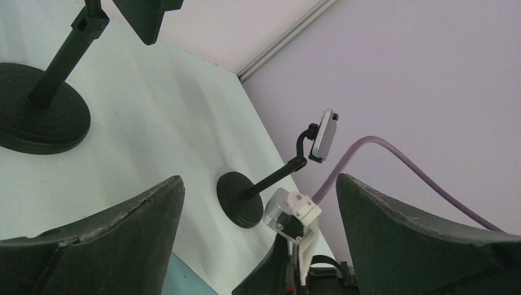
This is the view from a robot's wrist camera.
With respect to the gripper tips, the lateral displacement of the stand @ (44, 109) is 238 mm to the left.
Straight-line range from the fingertips to the phone: 250 mm.
The forward offset of the stand @ (44, 109) from the gripper's fingertips along the approach axis is 137 mm.
